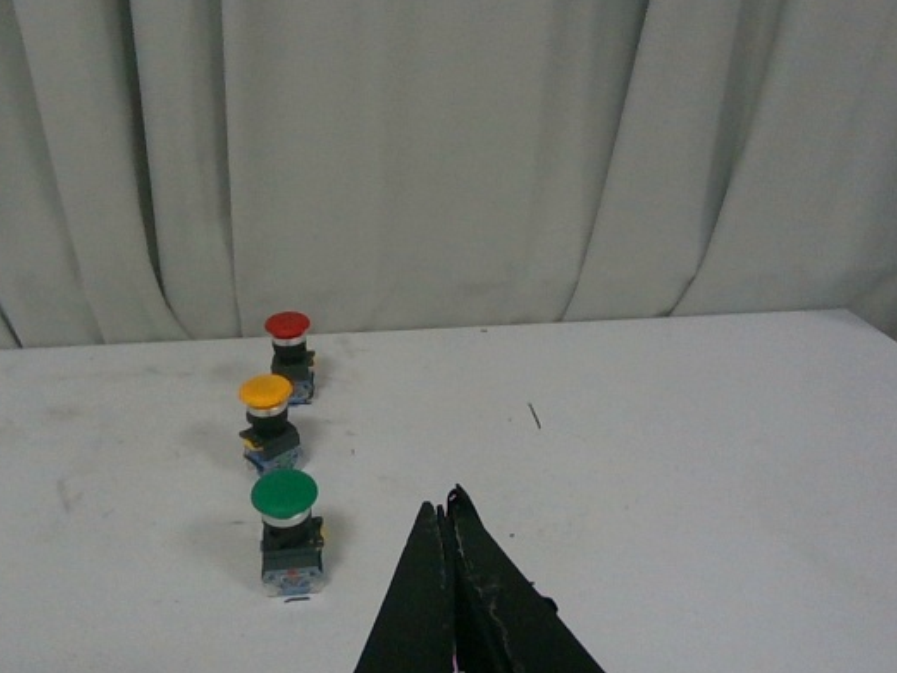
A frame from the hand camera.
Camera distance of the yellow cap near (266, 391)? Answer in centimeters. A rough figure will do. 48
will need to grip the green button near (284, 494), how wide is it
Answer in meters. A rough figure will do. 0.04
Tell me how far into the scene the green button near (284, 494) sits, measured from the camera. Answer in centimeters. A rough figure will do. 39
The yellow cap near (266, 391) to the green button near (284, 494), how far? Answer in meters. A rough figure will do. 0.11
